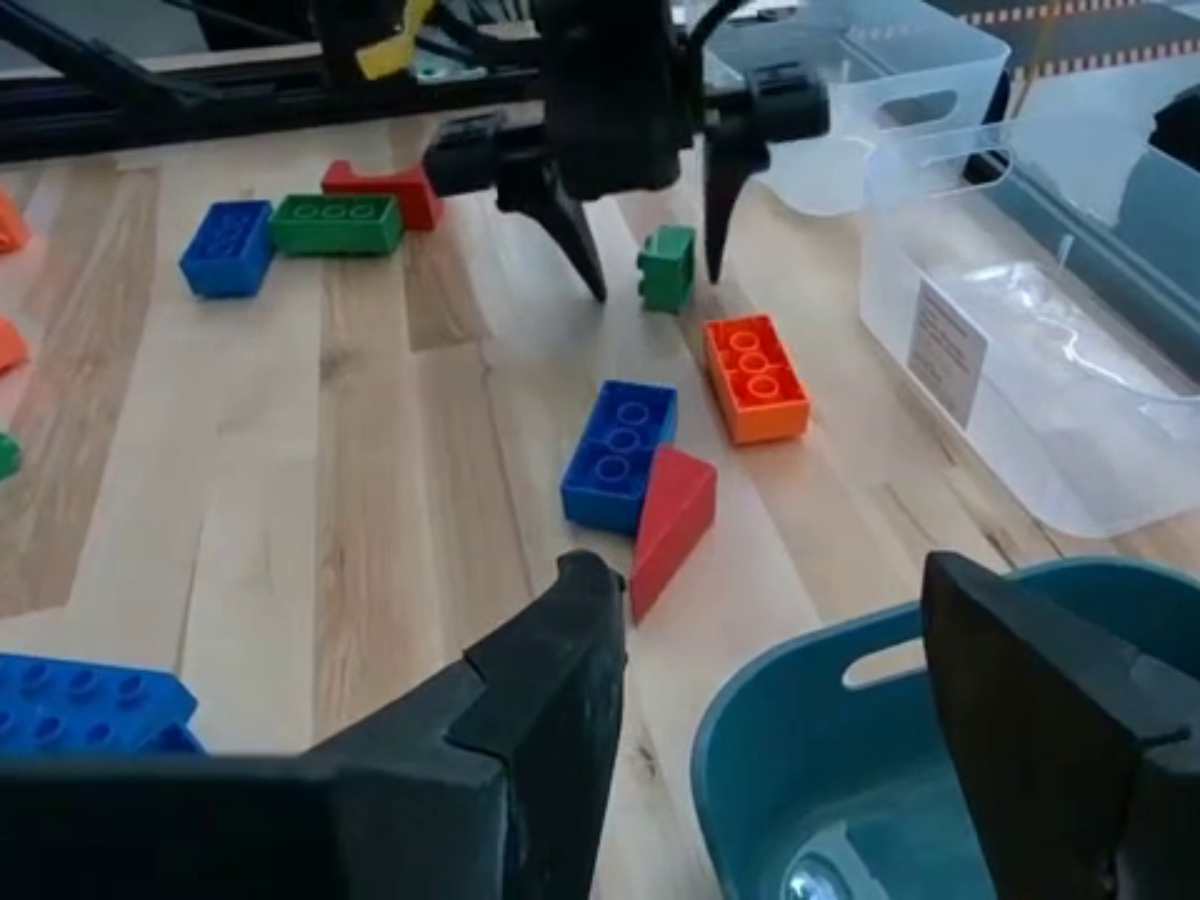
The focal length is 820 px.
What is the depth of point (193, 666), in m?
0.28
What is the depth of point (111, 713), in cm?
24.5
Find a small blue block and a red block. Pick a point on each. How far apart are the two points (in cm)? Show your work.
Small blue block: pixel (223, 261), depth ≈ 41.6 cm
Red block: pixel (403, 191), depth ≈ 46.8 cm
Offset in the image plane ≈ 9.1 cm
Depth offset = 46.8 − 41.6 = 5.2 cm
Distance = √(offset in the image plane² + depth offset²) = √(9.1² + 5.2²) = 10.5 cm
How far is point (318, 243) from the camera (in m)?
0.45
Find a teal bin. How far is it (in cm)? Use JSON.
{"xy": [831, 803], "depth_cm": 23.6}
